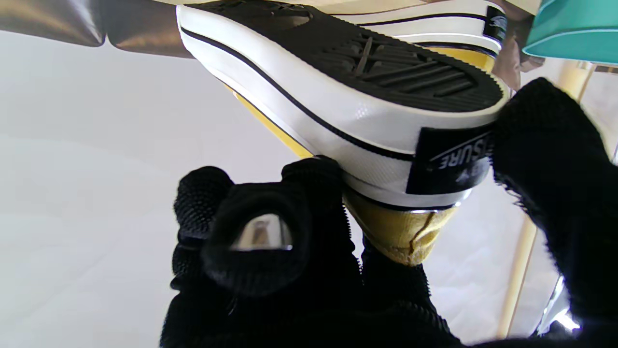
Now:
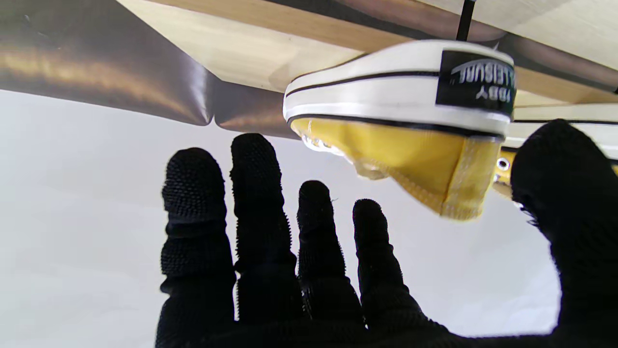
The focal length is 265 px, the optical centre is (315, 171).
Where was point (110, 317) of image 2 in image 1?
[37, 259]
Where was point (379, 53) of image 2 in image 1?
out of view
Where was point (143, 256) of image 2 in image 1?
[58, 194]
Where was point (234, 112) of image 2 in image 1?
[130, 29]
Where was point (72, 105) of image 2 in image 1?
out of view
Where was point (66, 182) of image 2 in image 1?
out of view
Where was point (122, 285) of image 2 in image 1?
[42, 226]
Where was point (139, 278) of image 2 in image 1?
[61, 216]
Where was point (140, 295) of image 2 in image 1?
[66, 232]
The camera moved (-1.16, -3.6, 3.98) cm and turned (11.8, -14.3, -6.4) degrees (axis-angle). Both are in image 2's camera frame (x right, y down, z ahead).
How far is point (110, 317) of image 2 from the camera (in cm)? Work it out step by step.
In image 1: (37, 259)
Lens distortion: too large to triangulate
Depth by eye ≈ 30.8 cm
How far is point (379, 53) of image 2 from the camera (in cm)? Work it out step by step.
In image 1: out of view, so can't triangulate
Depth by eye ≈ 12.0 cm
